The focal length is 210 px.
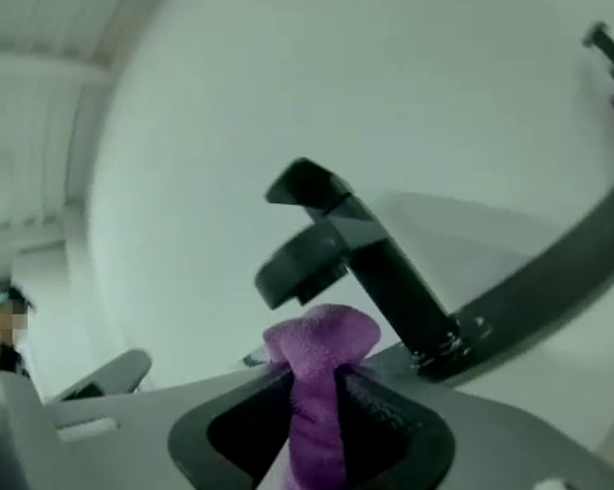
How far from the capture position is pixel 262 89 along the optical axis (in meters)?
0.28

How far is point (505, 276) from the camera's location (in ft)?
0.53

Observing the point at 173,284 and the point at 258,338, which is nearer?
the point at 258,338

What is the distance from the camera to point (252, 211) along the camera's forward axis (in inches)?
12.42

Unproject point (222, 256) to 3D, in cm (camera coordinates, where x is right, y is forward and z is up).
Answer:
(-15.3, 36.6, -2.0)

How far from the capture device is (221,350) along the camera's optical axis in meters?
0.41

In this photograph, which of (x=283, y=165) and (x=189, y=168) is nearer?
(x=283, y=165)

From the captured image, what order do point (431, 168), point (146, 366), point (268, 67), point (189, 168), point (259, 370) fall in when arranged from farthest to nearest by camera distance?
point (189, 168) → point (268, 67) → point (431, 168) → point (146, 366) → point (259, 370)

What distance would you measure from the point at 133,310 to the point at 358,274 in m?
1.02

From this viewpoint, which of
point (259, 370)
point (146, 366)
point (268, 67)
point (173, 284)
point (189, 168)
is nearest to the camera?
point (259, 370)

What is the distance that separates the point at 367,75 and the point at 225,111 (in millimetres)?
249

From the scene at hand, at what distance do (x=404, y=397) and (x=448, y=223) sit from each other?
18.6 centimetres

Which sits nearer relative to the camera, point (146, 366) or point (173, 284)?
point (146, 366)

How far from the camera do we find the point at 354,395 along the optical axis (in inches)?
3.03

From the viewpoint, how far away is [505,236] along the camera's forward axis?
159 mm

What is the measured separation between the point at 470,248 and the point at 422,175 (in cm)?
9.1

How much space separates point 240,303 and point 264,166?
234 mm

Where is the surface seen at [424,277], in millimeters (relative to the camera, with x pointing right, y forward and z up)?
(126, 203, -34)

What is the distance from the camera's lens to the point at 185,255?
17.12 inches

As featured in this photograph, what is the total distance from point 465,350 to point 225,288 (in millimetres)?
370

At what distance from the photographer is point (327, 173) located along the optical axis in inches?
6.47

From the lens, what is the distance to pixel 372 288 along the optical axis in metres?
0.16

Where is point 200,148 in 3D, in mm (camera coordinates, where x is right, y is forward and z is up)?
(-209, 372, 190)
